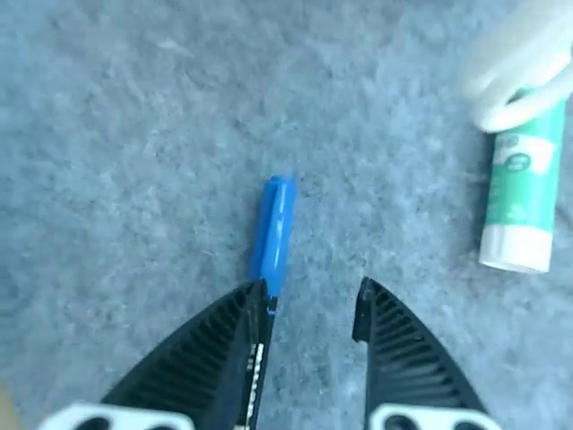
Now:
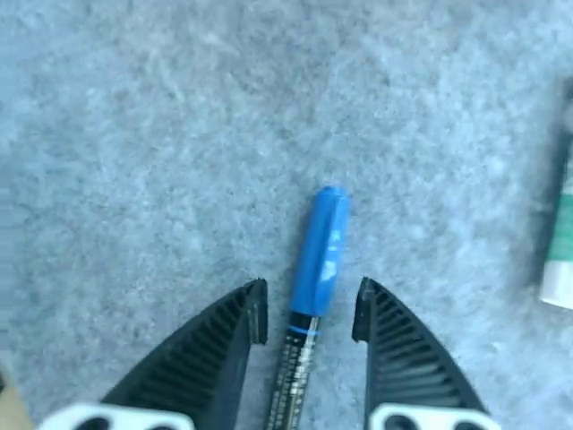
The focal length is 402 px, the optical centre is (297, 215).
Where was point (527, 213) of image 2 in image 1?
[464, 185]
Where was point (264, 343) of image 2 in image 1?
hidden
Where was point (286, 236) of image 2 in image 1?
[244, 219]
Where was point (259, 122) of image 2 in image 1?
[215, 117]
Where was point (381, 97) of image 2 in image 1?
[326, 89]
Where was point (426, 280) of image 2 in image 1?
[376, 253]
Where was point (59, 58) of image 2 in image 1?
[28, 66]
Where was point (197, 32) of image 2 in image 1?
[155, 39]
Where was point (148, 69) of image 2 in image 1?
[110, 74]
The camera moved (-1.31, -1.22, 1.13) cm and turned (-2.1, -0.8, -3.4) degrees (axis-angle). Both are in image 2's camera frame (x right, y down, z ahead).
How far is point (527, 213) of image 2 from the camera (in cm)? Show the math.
In image 1: (464, 185)
Lens distortion: small
Corrected for the turn = (464, 185) rotated by (2.1, 0.8, 3.4) degrees = (473, 180)
Parallax in x = 473 - 527 = -54 px
Pixels from centre = 473 - 297 = 176 px
Depth = (focal length * move right - pixels from centre * move ahead) / parallax = (402 * (-1.31) - 176 * 1.13) / (-54) = (-526.62 - 198.88) / (-54) = -725.5 / (-54) = 13.4 cm
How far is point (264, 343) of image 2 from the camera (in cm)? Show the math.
In image 1: hidden, so can't triangulate
Depth ~ 12.8 cm
